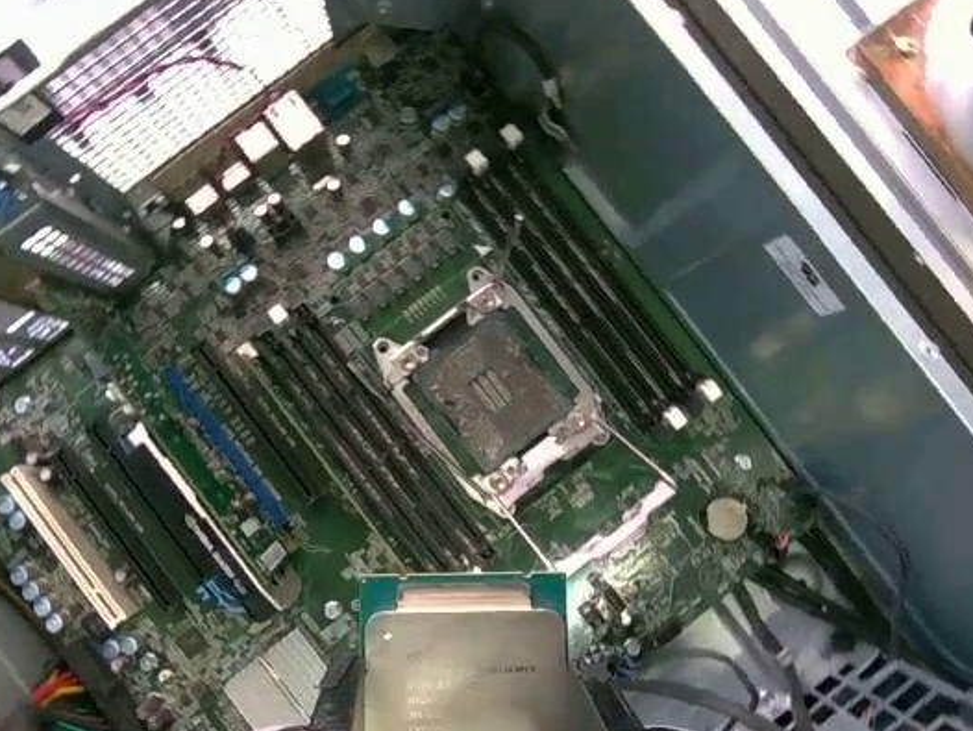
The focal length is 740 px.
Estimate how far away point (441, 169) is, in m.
0.347
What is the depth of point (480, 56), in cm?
33.8
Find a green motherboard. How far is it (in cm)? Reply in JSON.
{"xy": [398, 361], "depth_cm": 33.8}
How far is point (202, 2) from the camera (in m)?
0.234
